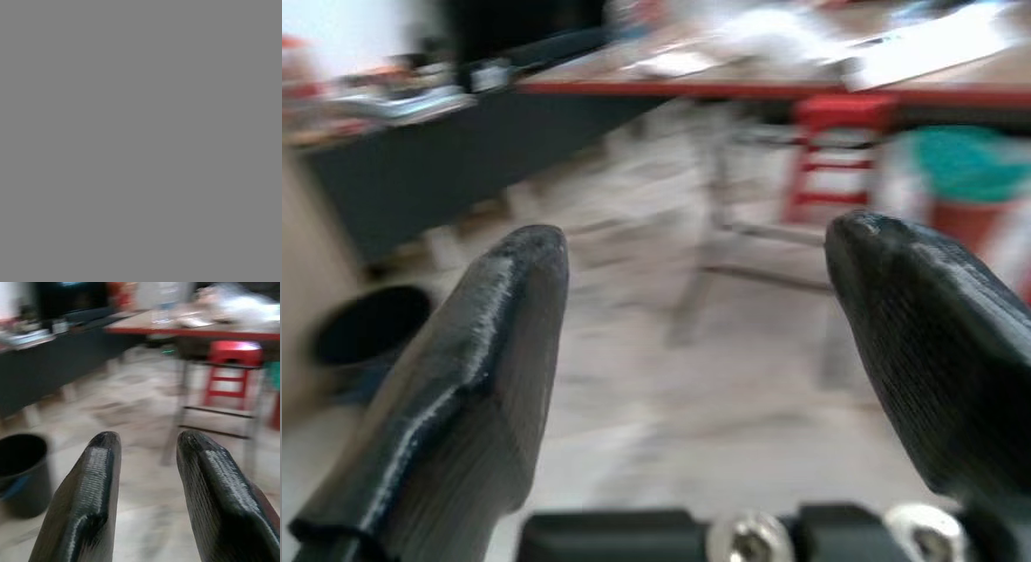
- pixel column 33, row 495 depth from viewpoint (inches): 36.5
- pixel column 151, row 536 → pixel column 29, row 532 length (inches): 19.6
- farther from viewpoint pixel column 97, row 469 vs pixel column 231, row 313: pixel column 231, row 313
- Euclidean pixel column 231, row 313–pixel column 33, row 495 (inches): 39.4
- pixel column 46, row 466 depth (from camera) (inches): 36.6
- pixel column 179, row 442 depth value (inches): 3.9
